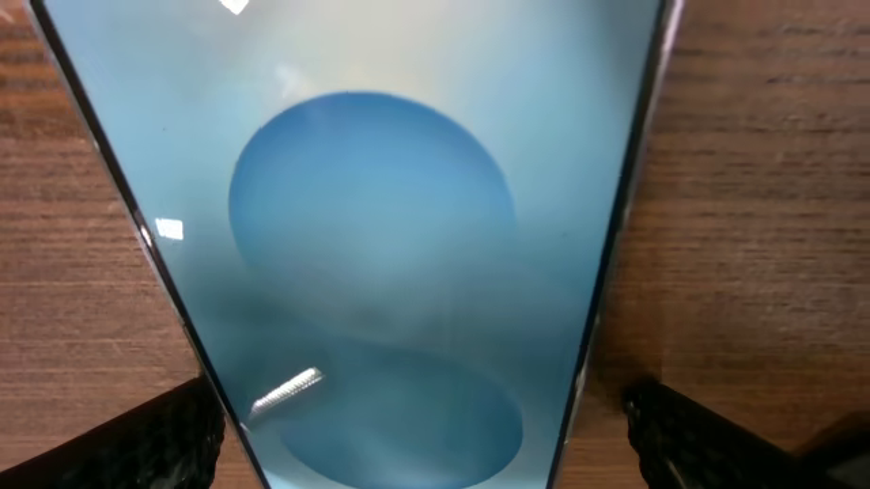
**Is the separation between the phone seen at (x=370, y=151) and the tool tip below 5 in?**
Yes.

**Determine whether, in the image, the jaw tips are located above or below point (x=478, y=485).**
Above.

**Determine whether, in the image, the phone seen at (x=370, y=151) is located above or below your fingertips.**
Above.

